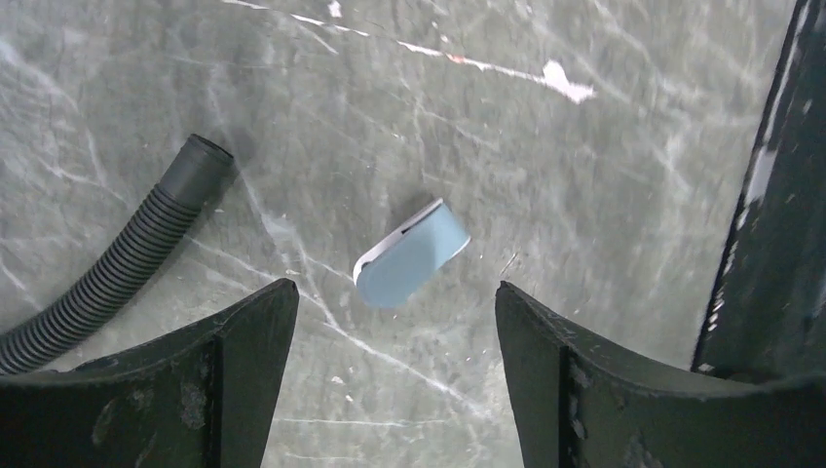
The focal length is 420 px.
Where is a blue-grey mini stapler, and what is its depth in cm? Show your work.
Position in the image: (399, 263)
Edge pixels: (361, 296), (457, 220)
Size in pixels = sqrt((457 - 361)^2 + (296 - 220)^2) = 122 px
Real size ≈ 6.1 cm
Distance from the camera = focal length * real size / size in pixels = 420 * 6.1 / 122 = 21.0 cm
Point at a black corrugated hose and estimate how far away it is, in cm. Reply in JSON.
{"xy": [56, 331], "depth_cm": 21.0}
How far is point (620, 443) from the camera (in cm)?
6.1
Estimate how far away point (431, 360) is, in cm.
24.7
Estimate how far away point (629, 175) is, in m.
0.245
